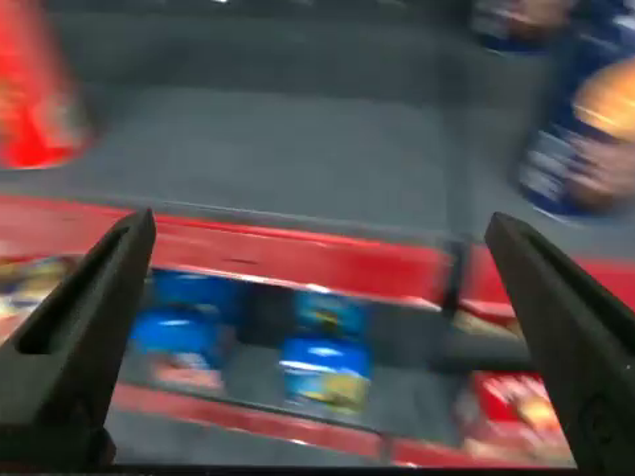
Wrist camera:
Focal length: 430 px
**Question:** Figure out whether pixel [622, 390] or pixel [550, 143] is nearer the camera.
**Answer:** pixel [622, 390]

**Question:** How far back from the lens is pixel [429, 444]? [centimeters]
**Answer:** 59.3

**Question:** pixel [68, 389] further from lens than pixel [512, 101]
**Answer:** no

**Question:** Give me the depth of pixel [217, 158]. [centimeters]
**Answer:** 32.6

**Question:** Give the depth of pixel [389, 234] relative to the camera. [centimeters]
**Answer:** 28.2

